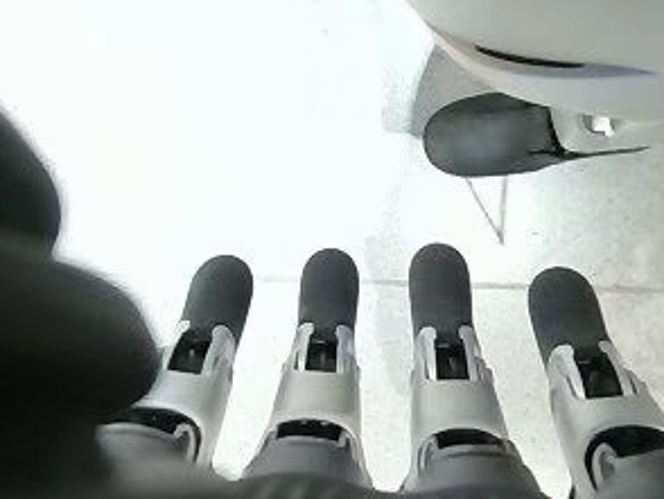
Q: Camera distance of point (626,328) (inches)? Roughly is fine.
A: 17 inches
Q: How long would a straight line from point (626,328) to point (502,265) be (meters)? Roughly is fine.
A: 0.09 meters
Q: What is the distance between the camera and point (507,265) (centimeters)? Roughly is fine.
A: 44 centimeters
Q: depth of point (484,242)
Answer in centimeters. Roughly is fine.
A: 44 centimeters
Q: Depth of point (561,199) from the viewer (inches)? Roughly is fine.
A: 17 inches
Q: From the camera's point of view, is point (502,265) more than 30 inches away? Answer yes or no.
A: No
